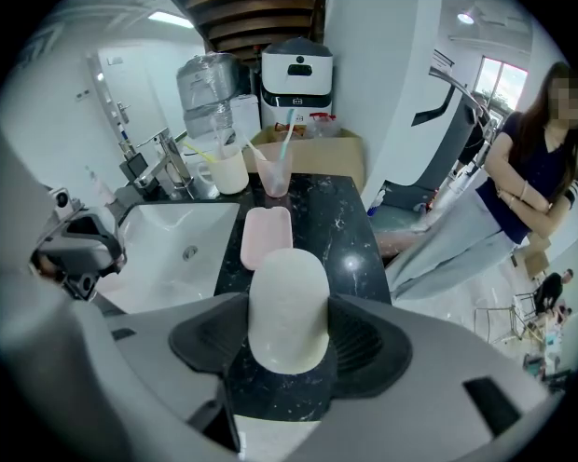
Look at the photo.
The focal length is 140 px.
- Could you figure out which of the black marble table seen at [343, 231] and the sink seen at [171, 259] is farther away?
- the sink
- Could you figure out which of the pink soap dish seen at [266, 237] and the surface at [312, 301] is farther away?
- the pink soap dish seen at [266, 237]
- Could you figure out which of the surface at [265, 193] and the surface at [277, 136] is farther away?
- the surface at [277, 136]
